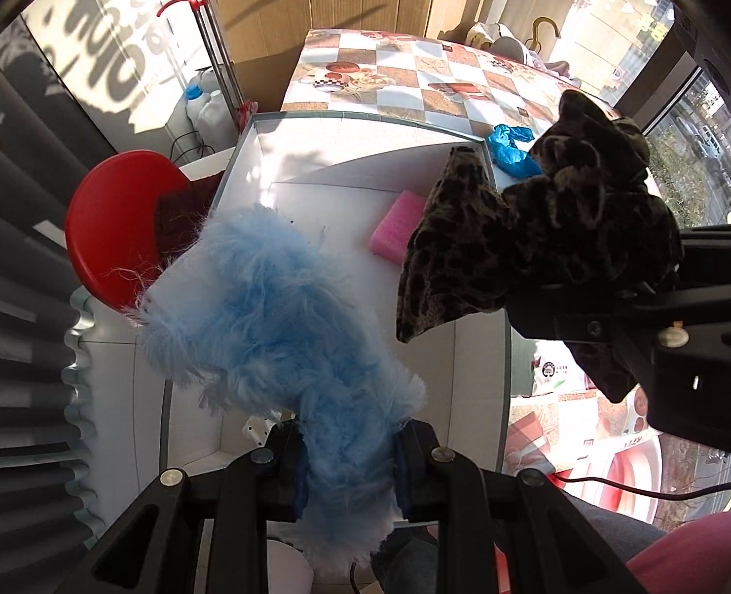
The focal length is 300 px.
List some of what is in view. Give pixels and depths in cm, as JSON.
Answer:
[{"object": "red stool", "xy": [117, 227], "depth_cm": 38.4}, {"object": "white open box", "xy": [358, 148], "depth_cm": 25.8}]

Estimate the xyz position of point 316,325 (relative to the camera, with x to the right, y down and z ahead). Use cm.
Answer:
(-1.4, 0.8, 8.8)

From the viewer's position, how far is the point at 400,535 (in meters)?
0.374

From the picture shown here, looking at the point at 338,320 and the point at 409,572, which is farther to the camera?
the point at 409,572

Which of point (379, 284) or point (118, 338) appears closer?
point (379, 284)

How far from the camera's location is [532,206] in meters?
0.067

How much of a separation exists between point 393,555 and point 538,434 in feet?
0.935

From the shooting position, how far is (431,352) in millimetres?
261

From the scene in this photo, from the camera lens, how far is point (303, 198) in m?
0.300

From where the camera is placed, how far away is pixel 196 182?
1.793ft

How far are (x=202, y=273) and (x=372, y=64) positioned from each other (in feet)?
1.632

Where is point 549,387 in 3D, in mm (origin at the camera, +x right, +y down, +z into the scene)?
(147, 68, 201)

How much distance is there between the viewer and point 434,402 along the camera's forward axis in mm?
246

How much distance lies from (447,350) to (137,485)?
1.021m

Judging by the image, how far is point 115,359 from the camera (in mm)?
727

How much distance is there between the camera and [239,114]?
2.474ft

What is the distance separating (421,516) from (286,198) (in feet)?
0.988

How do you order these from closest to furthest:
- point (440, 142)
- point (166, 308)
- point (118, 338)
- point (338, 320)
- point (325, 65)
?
1. point (166, 308)
2. point (338, 320)
3. point (440, 142)
4. point (325, 65)
5. point (118, 338)
